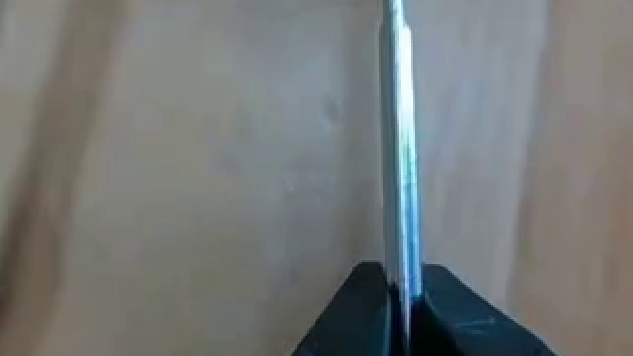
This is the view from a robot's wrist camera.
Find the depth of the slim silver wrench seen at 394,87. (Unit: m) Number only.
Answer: 0.118
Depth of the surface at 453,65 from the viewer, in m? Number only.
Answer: 0.120
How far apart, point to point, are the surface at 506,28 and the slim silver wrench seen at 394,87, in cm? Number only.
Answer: 2.7
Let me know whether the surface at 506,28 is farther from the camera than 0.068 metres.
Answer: Yes.
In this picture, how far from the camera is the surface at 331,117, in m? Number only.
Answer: 0.115
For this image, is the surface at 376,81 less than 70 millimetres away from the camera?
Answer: No.
